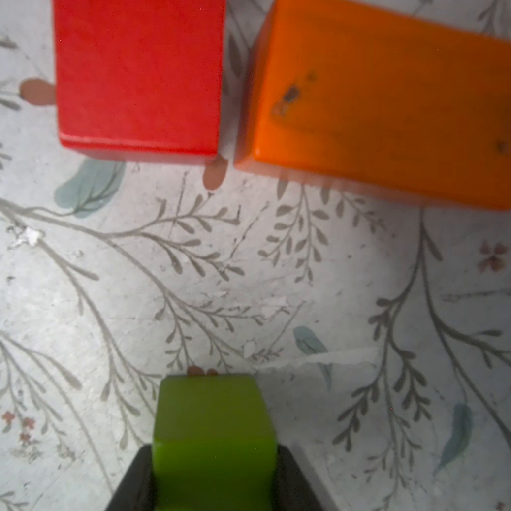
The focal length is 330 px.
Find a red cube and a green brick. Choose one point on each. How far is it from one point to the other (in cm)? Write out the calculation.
Red cube: pixel (138, 42), depth ≈ 6.0 cm
Green brick: pixel (213, 430), depth ≈ 8.1 cm
Offset across the image ≈ 7.5 cm
Depth offset = 8.1 − 6.0 = 2.1 cm
Distance = √(offset across the image² + depth offset²) = √(7.5² + 2.1²) = 7.8 cm
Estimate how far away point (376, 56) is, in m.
0.06
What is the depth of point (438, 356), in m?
0.11
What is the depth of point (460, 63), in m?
0.07
